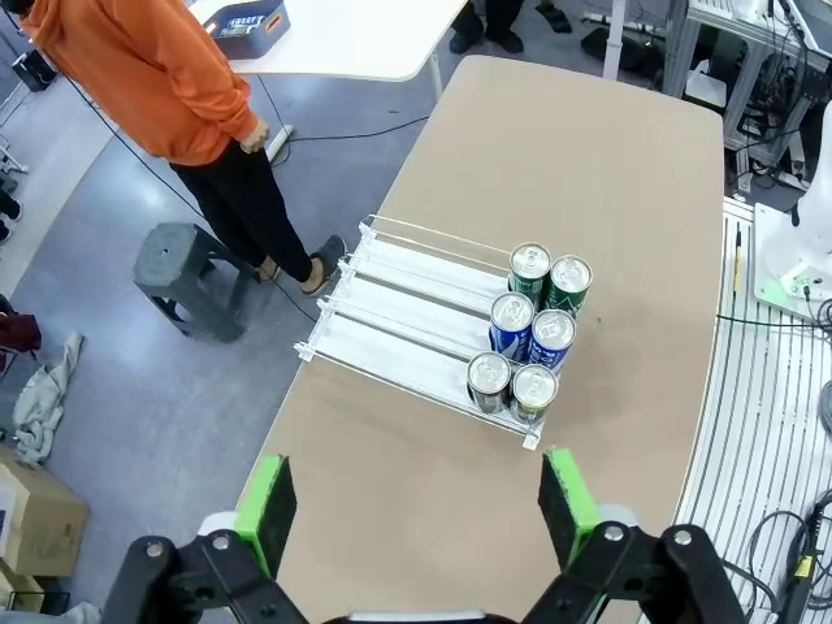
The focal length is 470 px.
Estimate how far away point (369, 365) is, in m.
0.689
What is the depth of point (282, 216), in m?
1.398
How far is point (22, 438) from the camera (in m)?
1.611
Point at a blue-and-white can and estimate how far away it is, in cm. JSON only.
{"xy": [512, 311], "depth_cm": 54.2}
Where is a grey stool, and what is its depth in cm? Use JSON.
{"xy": [177, 252], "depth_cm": 148.4}
